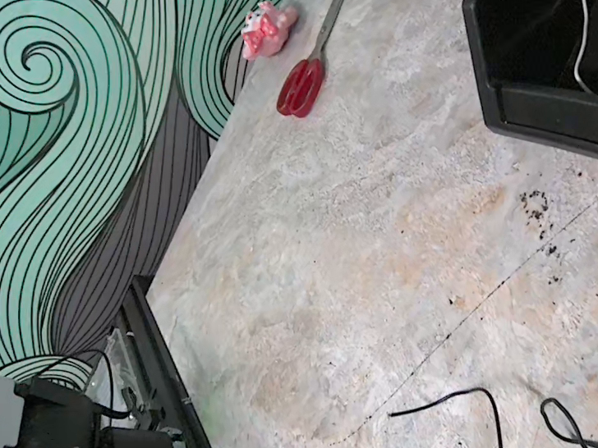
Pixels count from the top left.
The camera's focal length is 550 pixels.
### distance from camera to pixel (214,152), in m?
Its depth is about 0.693 meters.

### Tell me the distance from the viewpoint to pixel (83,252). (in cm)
About 74.7 centimeters.

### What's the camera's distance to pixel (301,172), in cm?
About 51.0 centimeters from the camera.

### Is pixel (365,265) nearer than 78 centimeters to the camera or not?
yes

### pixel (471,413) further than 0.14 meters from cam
yes

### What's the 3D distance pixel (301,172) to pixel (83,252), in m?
My estimate is 0.360 meters.

